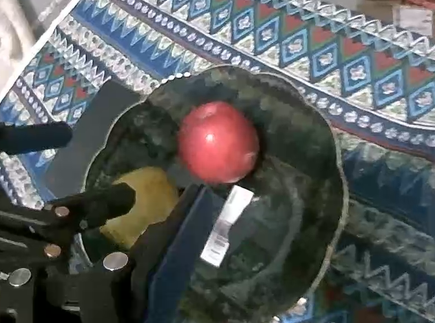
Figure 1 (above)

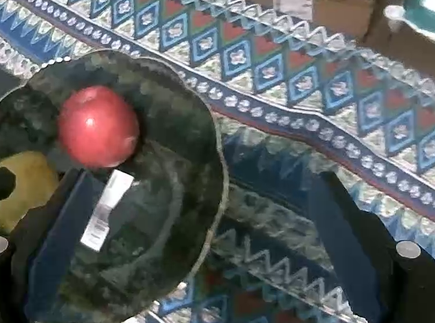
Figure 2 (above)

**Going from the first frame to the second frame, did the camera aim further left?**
no

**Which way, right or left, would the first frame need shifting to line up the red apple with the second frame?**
left

